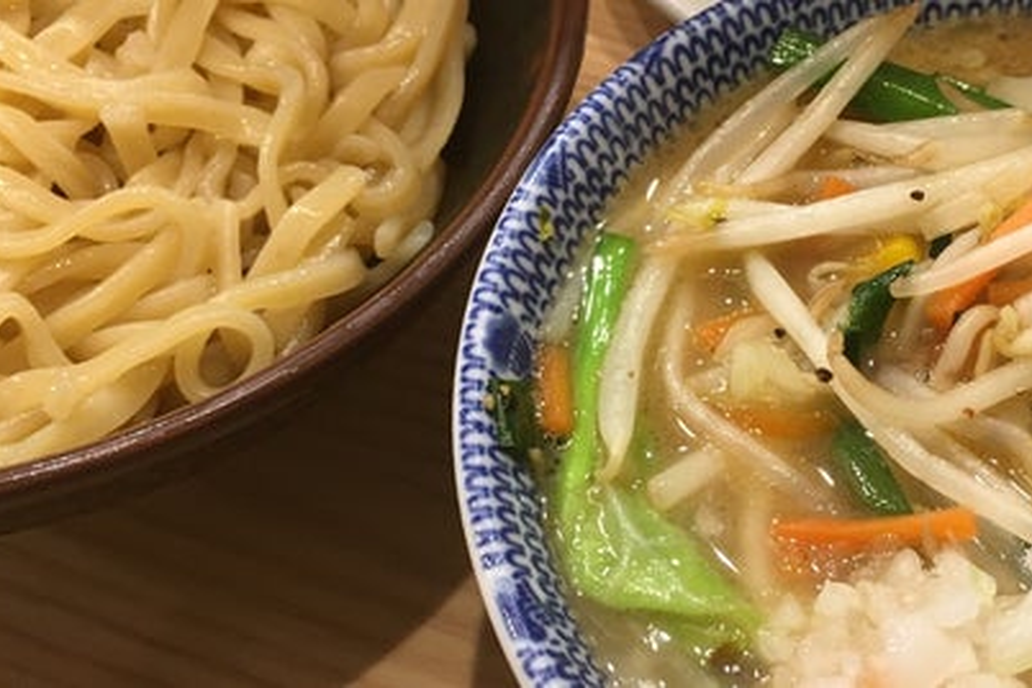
How much jaw opening does the scallion strip seen at x=889, y=86 require?
0.010 m

Give me a length estimate for the scallion strip seen at x=889, y=86.
0.041 m

Report the depth value at the scallion strip seen at x=889, y=86.
0.395 m

